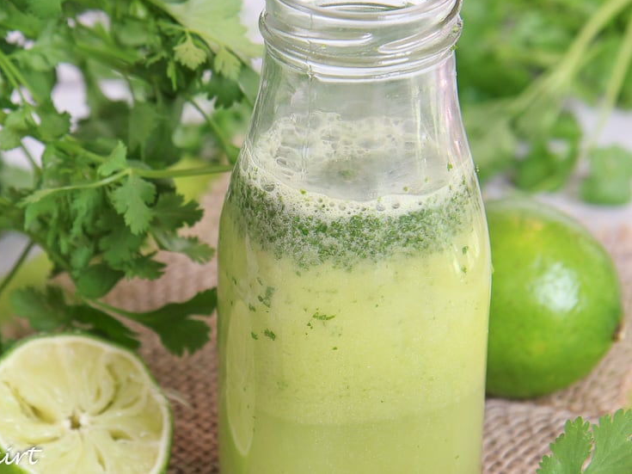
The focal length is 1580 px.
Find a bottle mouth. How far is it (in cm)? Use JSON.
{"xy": [361, 6], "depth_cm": 36.3}
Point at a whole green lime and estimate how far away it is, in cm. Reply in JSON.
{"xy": [546, 299], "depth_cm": 42.3}
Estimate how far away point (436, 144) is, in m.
0.352
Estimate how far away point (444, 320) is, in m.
0.360
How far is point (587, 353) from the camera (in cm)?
43.3
